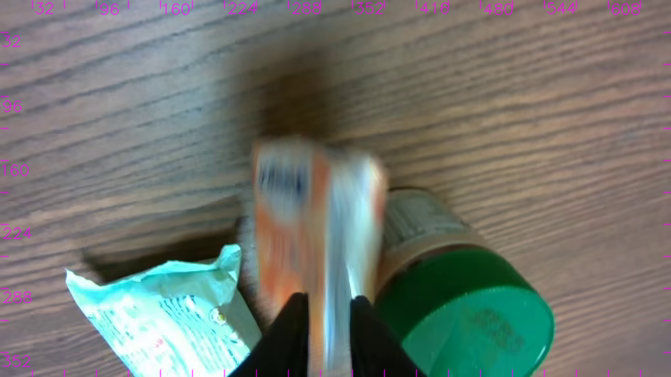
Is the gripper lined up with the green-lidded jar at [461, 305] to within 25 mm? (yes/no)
no
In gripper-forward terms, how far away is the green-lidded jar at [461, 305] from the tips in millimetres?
around 14 mm
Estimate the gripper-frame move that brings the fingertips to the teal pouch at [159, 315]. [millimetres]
left: 82 mm, down: 51 mm, forward: 48 mm
